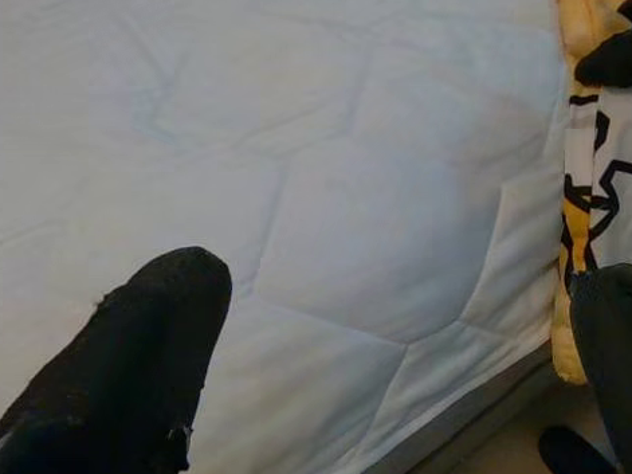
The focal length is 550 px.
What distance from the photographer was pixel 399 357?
287 mm

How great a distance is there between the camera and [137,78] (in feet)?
1.154

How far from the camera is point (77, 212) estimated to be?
0.306 meters

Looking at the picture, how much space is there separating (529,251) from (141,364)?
0.266m

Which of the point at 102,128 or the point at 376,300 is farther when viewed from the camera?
the point at 102,128

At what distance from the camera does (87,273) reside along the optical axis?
0.286 m

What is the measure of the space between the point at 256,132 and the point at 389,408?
171 mm

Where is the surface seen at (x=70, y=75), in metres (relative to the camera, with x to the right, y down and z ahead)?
(-0.158, -0.104, 0.363)

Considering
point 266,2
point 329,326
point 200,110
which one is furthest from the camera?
point 266,2

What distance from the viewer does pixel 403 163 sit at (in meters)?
0.294

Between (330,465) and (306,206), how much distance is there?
0.139 m

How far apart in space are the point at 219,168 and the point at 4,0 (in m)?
0.250

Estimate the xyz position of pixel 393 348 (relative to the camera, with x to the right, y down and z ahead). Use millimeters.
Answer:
(41, 58, 284)

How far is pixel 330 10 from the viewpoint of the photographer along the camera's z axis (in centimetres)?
35.6

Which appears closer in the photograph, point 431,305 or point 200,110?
point 431,305

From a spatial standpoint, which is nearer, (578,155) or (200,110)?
(578,155)

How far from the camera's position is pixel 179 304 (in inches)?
3.22

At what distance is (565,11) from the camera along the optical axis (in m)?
0.311

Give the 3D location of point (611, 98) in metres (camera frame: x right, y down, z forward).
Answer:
(0.163, -0.076, 0.291)

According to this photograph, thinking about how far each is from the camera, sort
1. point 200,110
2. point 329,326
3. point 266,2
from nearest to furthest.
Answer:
point 329,326, point 200,110, point 266,2

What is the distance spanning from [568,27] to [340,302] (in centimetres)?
20.6

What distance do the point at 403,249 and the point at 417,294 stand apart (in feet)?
0.083

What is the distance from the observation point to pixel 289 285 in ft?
0.900
